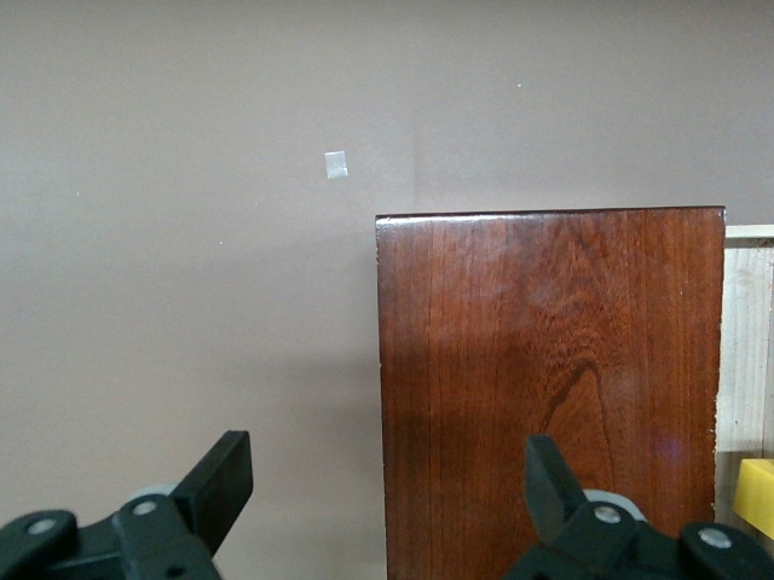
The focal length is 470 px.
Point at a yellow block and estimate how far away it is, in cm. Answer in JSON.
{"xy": [754, 504], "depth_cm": 40.6}
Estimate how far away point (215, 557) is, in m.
0.605
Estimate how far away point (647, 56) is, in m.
0.526
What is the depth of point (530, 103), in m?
0.535
